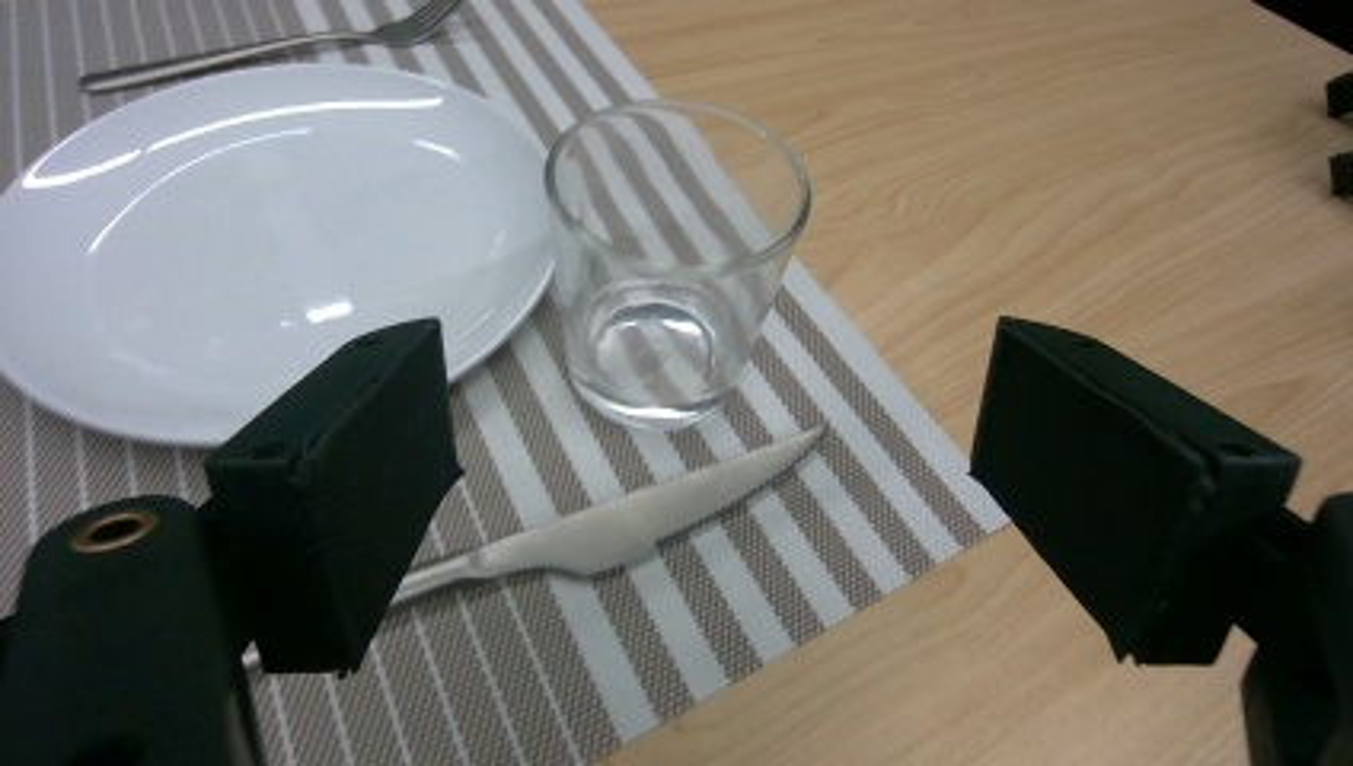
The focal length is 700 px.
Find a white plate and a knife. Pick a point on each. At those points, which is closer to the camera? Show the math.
White plate: at (240, 240), depth: about 27.1 cm
Knife: at (617, 518), depth: about 21.6 cm
Depths: 21.6 < 27.1
Closer: knife
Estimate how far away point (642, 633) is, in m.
0.202
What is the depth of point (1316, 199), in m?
0.377
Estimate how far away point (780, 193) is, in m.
0.213
